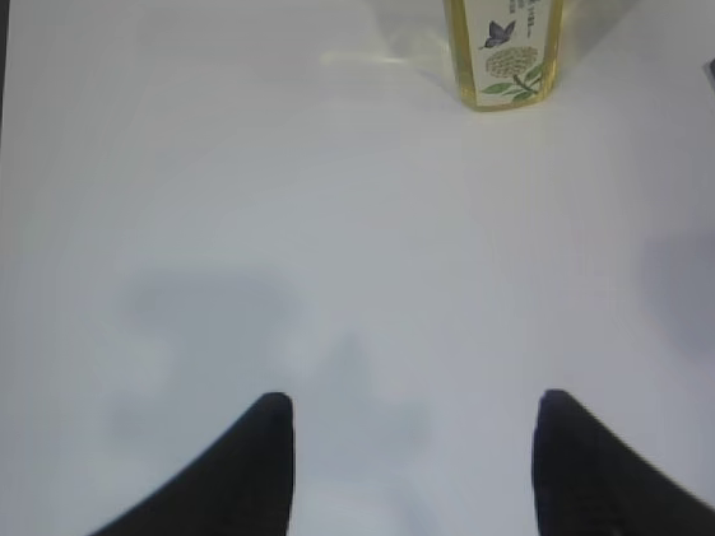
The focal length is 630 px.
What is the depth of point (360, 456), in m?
0.344
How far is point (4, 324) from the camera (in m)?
0.411
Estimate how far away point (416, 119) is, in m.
0.407
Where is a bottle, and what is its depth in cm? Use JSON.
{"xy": [504, 26], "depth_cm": 32.5}
